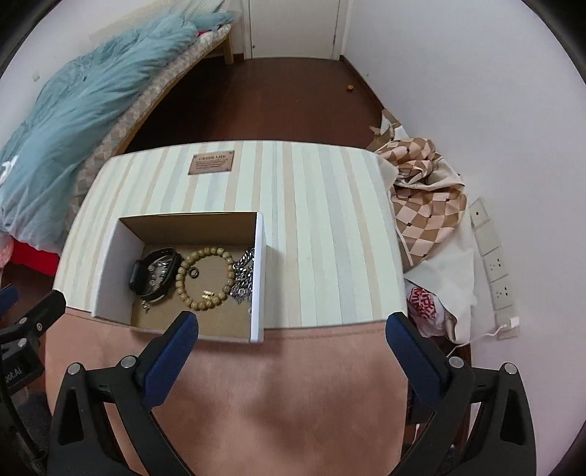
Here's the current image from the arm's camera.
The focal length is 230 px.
<question>distance camera the point at column 406, row 89</question>
<answer>~811 millimeters.</answer>
<question>distance camera the point at column 395, row 421</question>
<answer>~187 millimeters.</answer>
<question>distance camera the point at column 367, row 172</question>
<answer>~337 millimeters.</answer>
<question>distance camera the point at column 362, row 133</question>
<answer>~1080 millimeters.</answer>
<question>distance camera the point at column 241, row 199</question>
<answer>~304 millimeters.</answer>
<question>distance camera the point at column 239, row 355</question>
<answer>~220 millimeters.</answer>
<question>What's the 3D distance the point at column 108, row 337 to the point at column 362, row 133?</question>
<answer>~1311 millimeters.</answer>
<question>So how far away from us is the point at column 108, row 337 in this picture?</question>
<answer>~212 millimeters.</answer>
